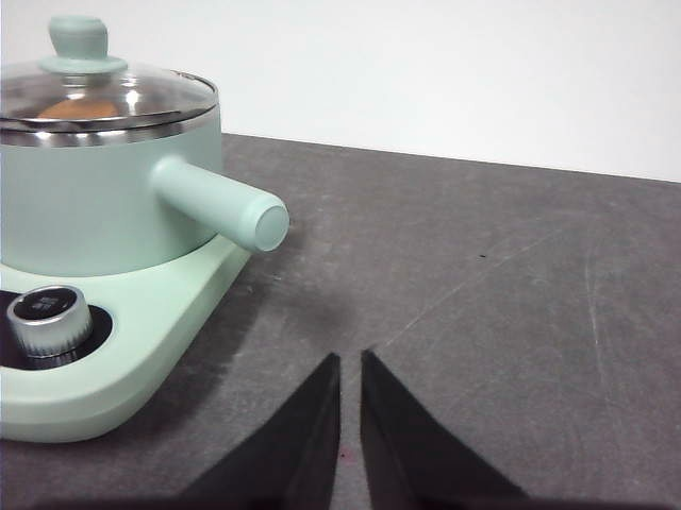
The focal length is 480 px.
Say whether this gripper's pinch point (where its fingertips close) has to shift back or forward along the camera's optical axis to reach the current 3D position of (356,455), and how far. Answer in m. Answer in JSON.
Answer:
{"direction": "forward", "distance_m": 0.134}

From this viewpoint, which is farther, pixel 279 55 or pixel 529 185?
pixel 279 55

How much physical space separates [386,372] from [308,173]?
52.4 cm

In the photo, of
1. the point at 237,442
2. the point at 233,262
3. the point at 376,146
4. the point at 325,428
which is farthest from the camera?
the point at 376,146

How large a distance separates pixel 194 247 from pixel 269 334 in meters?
0.079

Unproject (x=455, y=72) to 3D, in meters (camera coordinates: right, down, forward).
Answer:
(0.145, -0.246, 0.655)

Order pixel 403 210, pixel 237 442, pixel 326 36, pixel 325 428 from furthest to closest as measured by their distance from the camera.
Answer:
pixel 326 36, pixel 403 210, pixel 237 442, pixel 325 428

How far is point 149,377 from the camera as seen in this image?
23.8cm

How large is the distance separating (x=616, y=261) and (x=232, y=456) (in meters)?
0.479

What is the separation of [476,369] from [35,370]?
250 mm

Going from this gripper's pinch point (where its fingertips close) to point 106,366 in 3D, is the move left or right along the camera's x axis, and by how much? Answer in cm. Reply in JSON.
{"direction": "left", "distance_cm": 11.4}

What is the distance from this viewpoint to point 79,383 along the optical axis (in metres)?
0.215

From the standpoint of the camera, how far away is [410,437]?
0.081m

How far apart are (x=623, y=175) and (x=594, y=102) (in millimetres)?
118

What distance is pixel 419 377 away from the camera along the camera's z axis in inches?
12.19

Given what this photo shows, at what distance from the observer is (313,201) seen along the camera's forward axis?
541 mm

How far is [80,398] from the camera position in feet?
0.688

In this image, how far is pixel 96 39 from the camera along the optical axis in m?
0.287

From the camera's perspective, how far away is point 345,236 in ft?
1.544

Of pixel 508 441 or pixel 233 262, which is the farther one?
pixel 233 262

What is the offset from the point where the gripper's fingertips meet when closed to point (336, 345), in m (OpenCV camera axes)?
(-0.009, 0.034, 0.208)

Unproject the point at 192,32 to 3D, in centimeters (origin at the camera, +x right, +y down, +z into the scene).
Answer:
(-22.1, -31.3, 68.1)

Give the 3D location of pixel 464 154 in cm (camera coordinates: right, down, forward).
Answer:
(16.9, -14.6, 70.6)

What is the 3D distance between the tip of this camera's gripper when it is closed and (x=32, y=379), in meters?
0.170

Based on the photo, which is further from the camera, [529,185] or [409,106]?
[409,106]

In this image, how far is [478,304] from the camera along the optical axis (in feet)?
1.269

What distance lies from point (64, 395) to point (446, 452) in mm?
193
